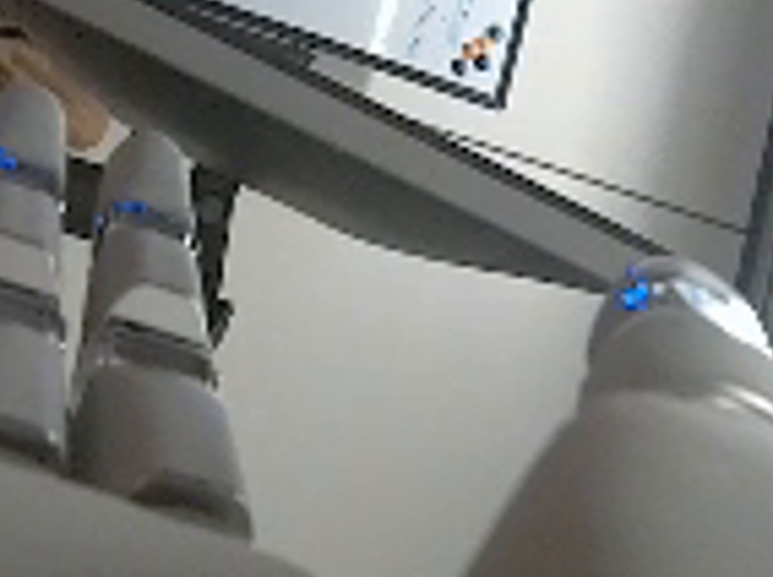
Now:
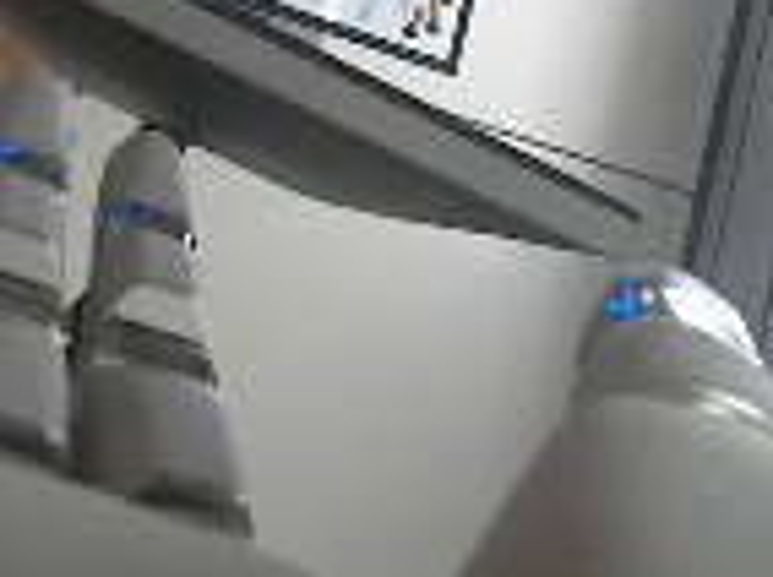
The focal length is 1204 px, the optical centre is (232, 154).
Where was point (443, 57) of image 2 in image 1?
[492, 93]
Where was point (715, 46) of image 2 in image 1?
[767, 81]
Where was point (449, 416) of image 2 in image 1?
[496, 451]
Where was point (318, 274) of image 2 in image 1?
[365, 307]
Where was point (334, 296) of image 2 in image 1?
[381, 329]
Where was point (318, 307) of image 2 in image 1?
[365, 340]
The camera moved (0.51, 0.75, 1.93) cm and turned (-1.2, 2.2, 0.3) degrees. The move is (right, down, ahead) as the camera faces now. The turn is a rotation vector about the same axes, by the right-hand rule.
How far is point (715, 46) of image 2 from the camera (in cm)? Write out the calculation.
Match in image 1: (767, 81)
Lens distortion: small, but non-square pixels can throw off triangulation
Depth ≈ 244.6 cm
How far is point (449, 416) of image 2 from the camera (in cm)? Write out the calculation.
Match in image 1: (496, 451)
Lens distortion: small, but non-square pixels can throw off triangulation
Depth ≈ 232.3 cm
